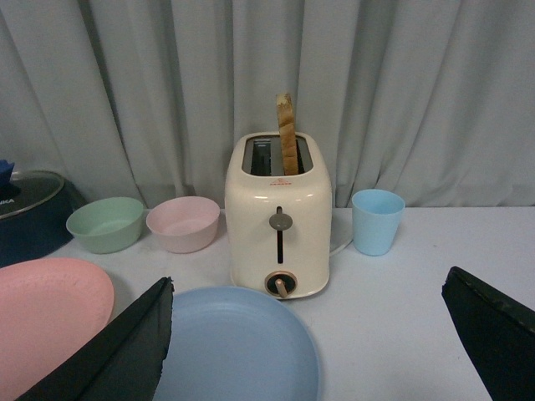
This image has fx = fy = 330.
**In the image, to move the toaster at (279, 213) to the light blue plate at (240, 347), is the direction down or up?**
down

**Seen in this image, does the gripper lie left or right of the light blue plate at (240, 347)?**
right

